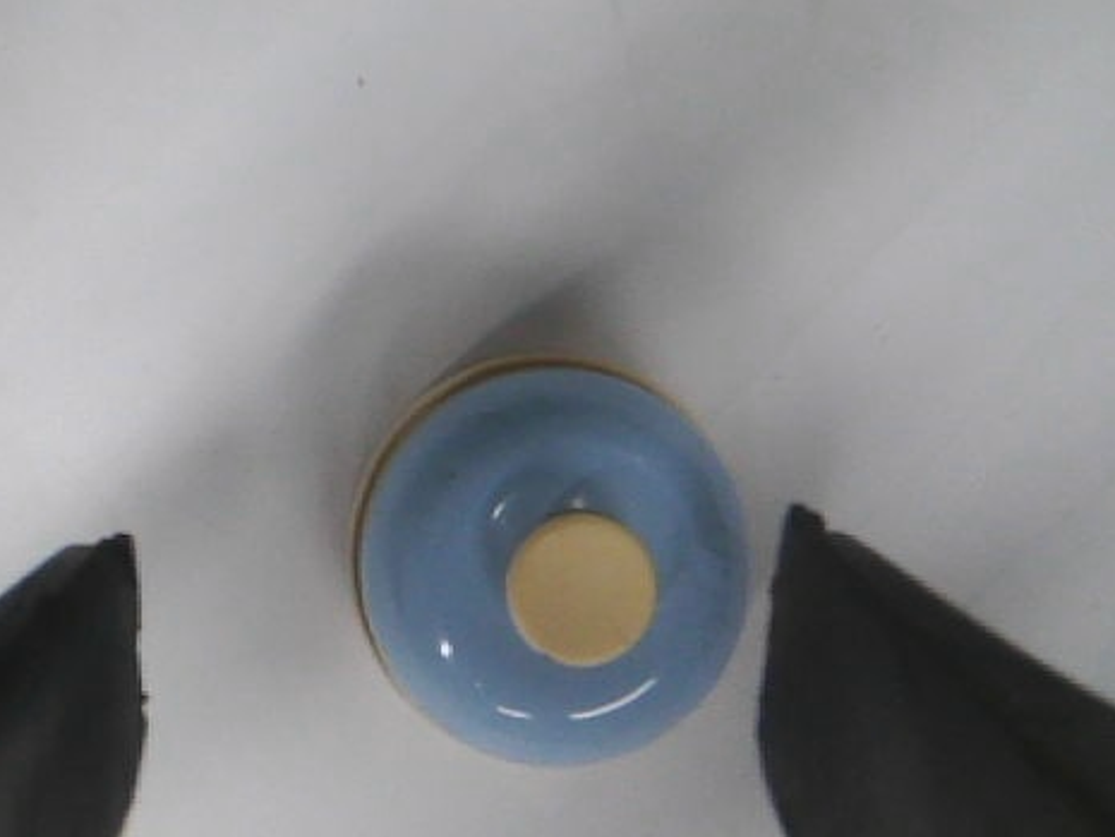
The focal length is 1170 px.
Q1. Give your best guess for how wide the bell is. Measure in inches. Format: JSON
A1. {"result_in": 2.2}

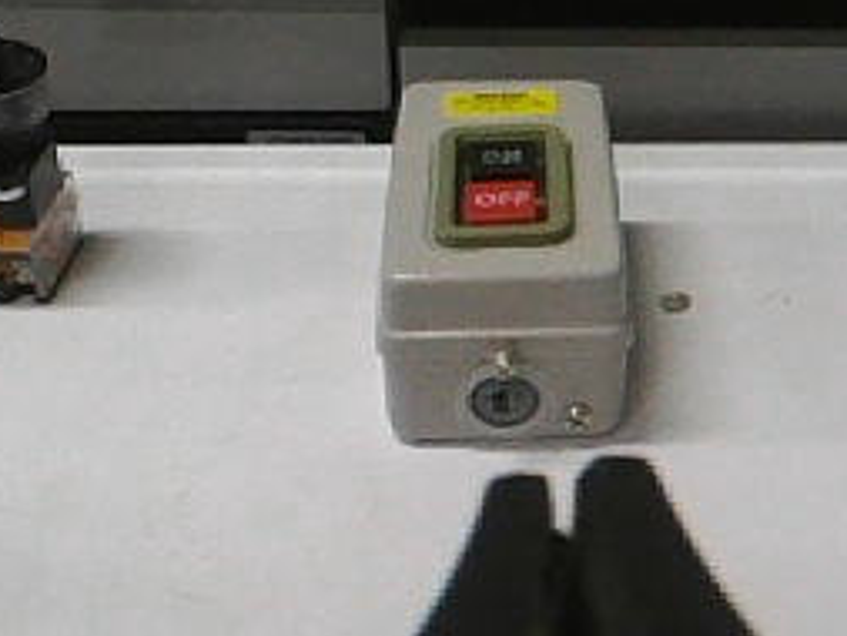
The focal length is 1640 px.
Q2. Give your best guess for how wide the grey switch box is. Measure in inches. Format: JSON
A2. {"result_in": 2.3}

